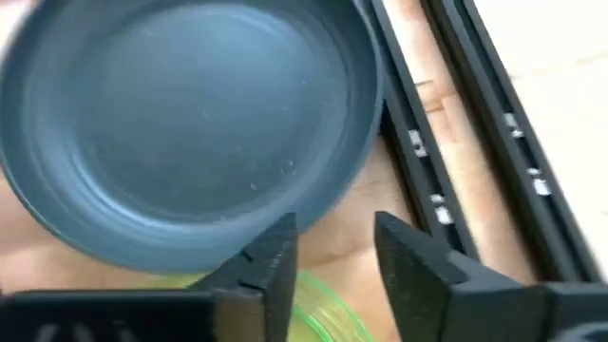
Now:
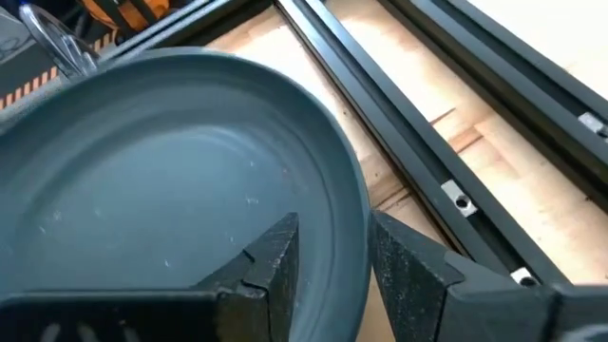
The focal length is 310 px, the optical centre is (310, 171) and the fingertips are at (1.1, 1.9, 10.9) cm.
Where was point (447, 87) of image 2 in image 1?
[432, 62]
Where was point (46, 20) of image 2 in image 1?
out of view
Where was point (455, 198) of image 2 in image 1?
[414, 142]
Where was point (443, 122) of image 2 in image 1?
[422, 87]
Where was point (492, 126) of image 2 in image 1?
[451, 102]
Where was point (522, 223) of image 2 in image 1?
[449, 172]
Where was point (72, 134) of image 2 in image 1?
out of view
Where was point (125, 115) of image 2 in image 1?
out of view
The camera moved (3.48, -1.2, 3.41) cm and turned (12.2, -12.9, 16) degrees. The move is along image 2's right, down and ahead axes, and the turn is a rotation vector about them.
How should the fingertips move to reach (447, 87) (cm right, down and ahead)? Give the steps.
Same point in image 1: (432, 62)
Lens distortion: small
With the camera's turn undone = (432, 62) rotated by (-12.2, 12.9, -16) degrees = (481, 84)
Disparity in x = 481 - 447 = 34 px
Pixels from centre = 481 - 310 = 171 px
Depth = (focal length * move right - pixels from centre * move ahead) / disparity = (310 * 3.48 - 171 * 3.41) / 34 = (1078.8 - 583.11) / 34 = 495.69 / 34 = 14.6 cm
Right of the camera = (x - centre x) * depth / focal length = (447 - 310) * 14.6 / 310 = 6.5 cm
Down from the camera = (y - centre y) * depth / focal length = (87 - 171) * 14.6 / 310 = -4.0 cm
From the fingertips = (right, down, depth) - fingertips = (6.5, -4.0, 14.6) - (1.1, 1.9, 10.9) = (5.4, -5.9, 3.7) cm
Between the fingers? no
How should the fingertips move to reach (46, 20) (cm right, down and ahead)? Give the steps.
Same point in image 1: out of view, so can't triangulate
Depth by eye: about 21.4 cm
Right of the camera: about -18.5 cm
Down from the camera: about -10.6 cm
From the fingertips = (right, down, depth) - fingertips = (-18.5, -10.6, 21.4) - (1.1, 1.9, 10.9) = (-19.6, -12.5, 10.5) cm
Between the fingers? no
